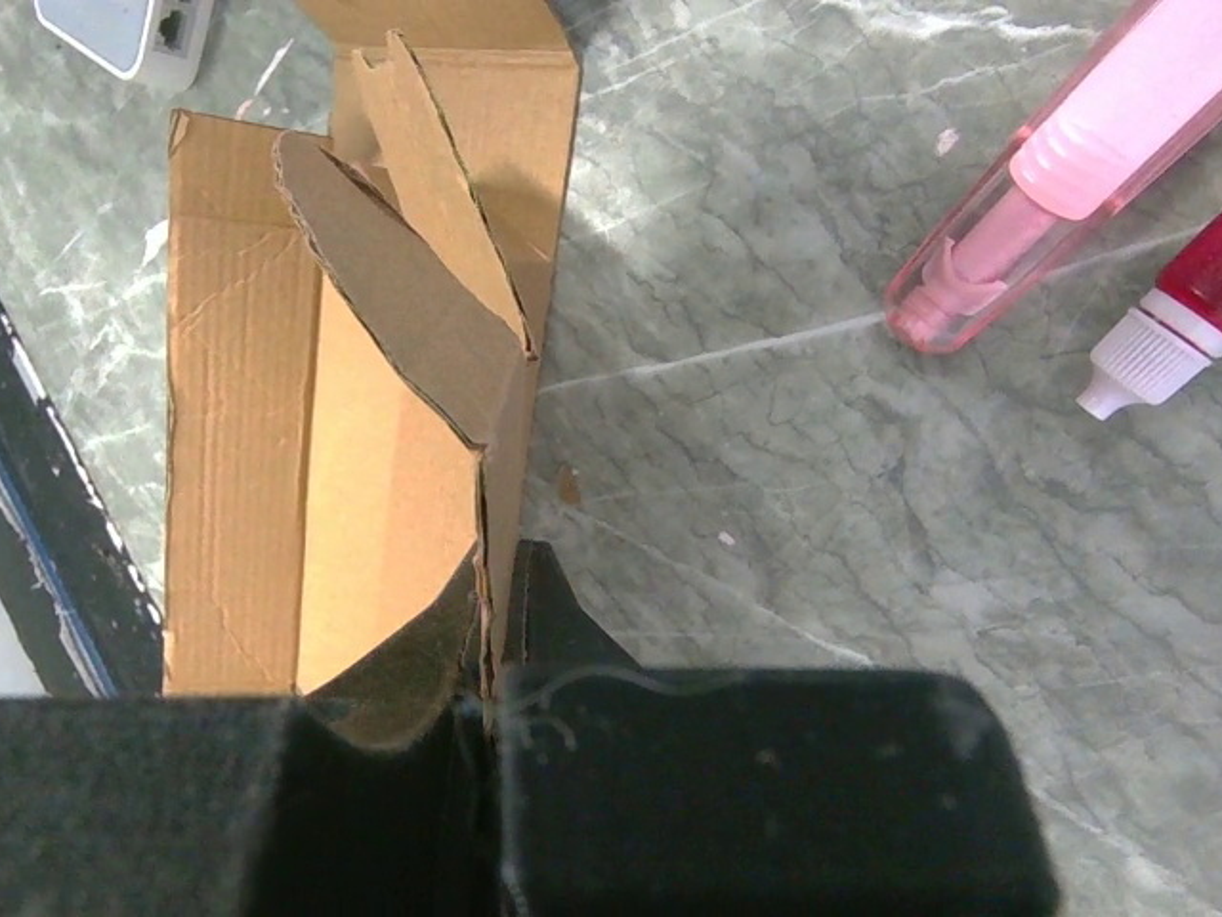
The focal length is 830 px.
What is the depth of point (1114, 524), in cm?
17.6
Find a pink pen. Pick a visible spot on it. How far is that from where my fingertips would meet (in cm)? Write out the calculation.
Where the fingertips would meet: at (517, 558), depth ≈ 14.9 cm
Pink pen: at (1190, 52), depth ≈ 14.7 cm
Ahead = object depth - fingertip depth = 14.7 - 14.9 = -0.2 cm
Right of the fingertips ≈ 12.0 cm
Down from the fingertips ≈ -9.1 cm
Total distance = √(ahead² + right² + down²) = √((-0.2)² + 12.0² + (-9.1)²) = 15.1 cm
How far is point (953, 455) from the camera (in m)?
0.191
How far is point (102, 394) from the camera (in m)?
0.363
